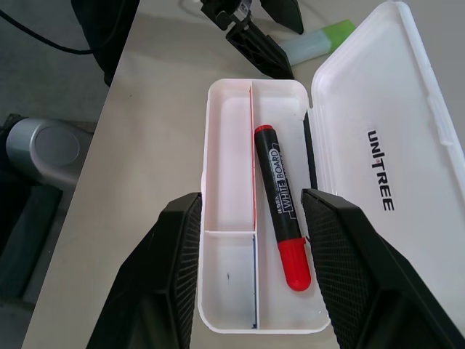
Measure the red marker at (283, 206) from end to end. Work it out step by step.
Physical size ~ 12.2 cm
Opposite edges: (265, 125), (302, 290)
Size in the image = sqrt((302 - 265)**2 + (290 - 125)**2) = 169 px
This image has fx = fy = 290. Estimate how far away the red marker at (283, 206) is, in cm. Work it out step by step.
Distance from the camera = focal length * physical size / size in the image = 290 * 12.2 / 169 = 20.9 cm
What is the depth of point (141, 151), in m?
0.24
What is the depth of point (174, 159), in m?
0.24
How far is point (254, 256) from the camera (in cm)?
20.5
